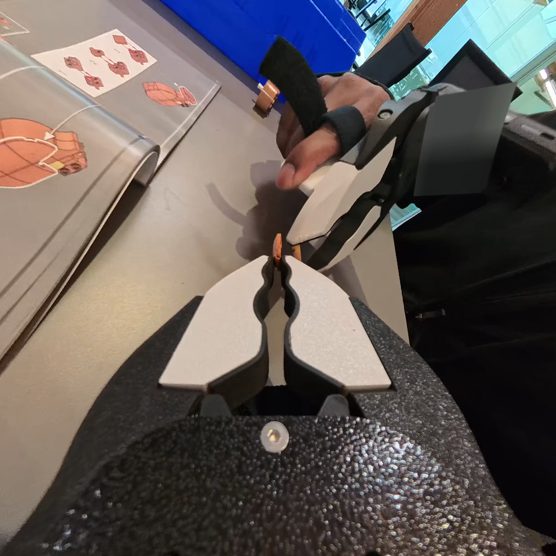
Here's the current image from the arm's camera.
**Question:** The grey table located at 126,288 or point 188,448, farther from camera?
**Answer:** the grey table located at 126,288

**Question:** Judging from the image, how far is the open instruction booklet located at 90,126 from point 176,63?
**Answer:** 18.9cm

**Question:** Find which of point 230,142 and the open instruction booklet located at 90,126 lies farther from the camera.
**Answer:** point 230,142

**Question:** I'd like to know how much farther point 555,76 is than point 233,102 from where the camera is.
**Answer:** 301.2cm

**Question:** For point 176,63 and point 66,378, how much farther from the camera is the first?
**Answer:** 13.4cm

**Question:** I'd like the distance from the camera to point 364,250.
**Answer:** 31.3cm

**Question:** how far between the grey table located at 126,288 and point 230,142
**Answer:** 18.6cm

